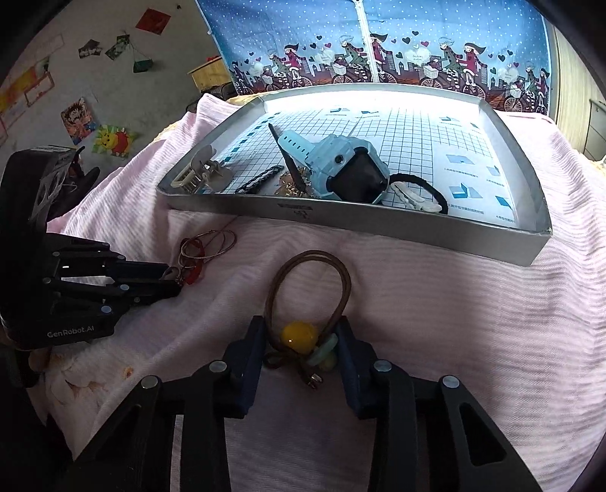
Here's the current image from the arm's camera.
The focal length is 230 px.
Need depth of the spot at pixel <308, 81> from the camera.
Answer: 79.6 cm.
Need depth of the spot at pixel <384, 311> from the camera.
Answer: 10.9 cm.
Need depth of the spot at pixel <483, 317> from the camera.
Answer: 8.8 cm.
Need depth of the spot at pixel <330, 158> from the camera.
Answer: 11.2 cm.
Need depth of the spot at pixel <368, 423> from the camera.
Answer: 7.7 cm.
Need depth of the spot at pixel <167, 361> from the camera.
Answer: 9.5 cm.
